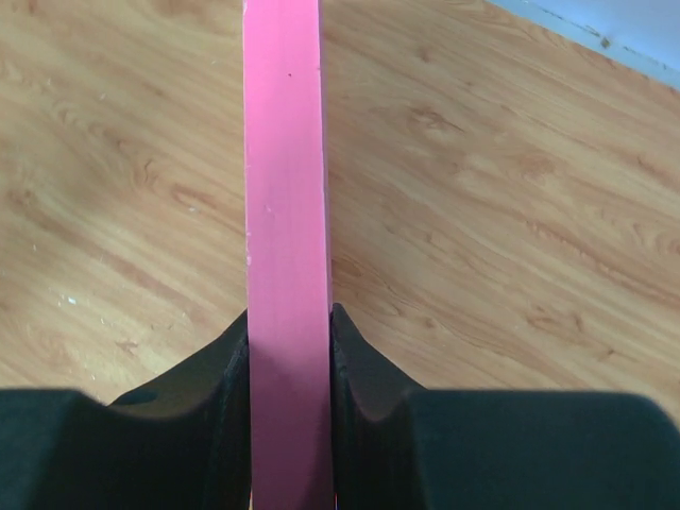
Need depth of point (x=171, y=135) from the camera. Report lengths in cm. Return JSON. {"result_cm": 46.4}
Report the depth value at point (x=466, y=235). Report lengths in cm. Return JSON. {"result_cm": 45.6}
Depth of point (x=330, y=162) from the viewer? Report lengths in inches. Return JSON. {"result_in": 18.2}
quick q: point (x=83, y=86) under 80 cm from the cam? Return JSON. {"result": true}
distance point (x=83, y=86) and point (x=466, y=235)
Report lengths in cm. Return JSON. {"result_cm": 43.4}
